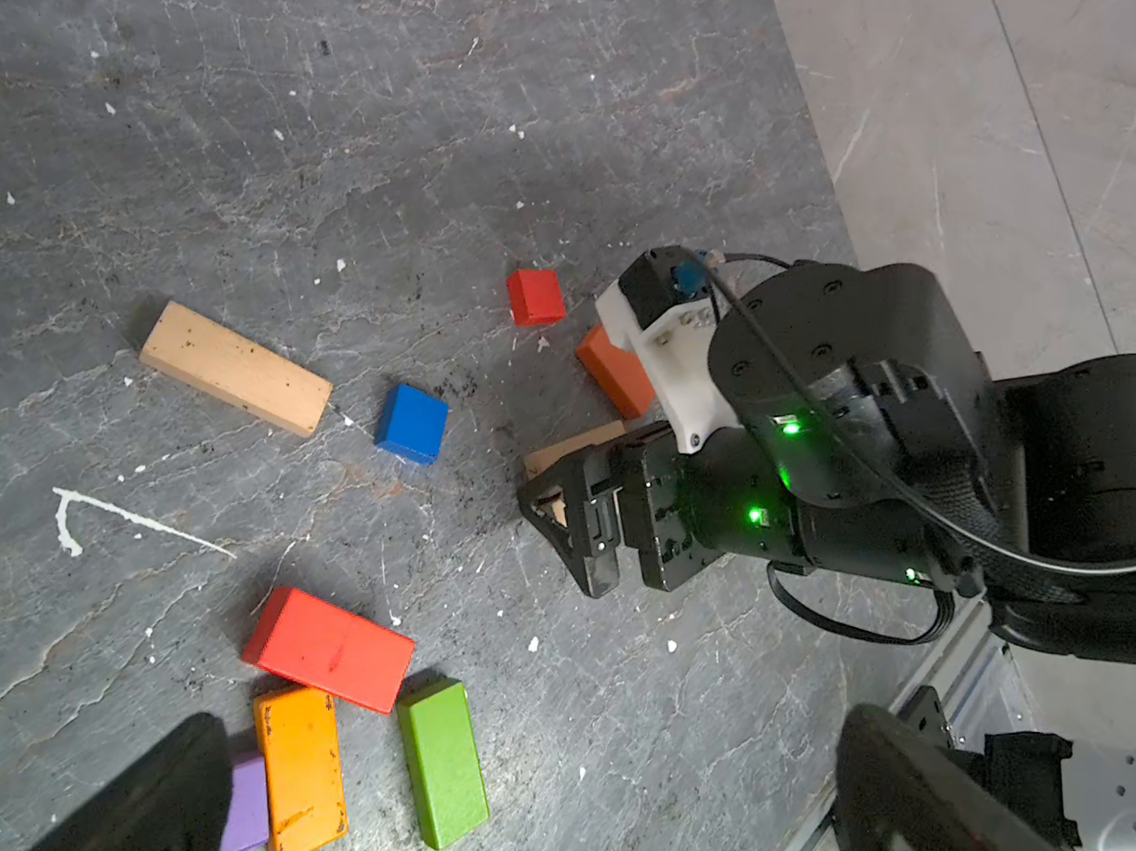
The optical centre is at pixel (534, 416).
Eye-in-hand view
Query: What would the coordinates of the green bar be in the camera's reference frame (x right, y down, z forward), in mm?
Result: (-47, 140, 290)
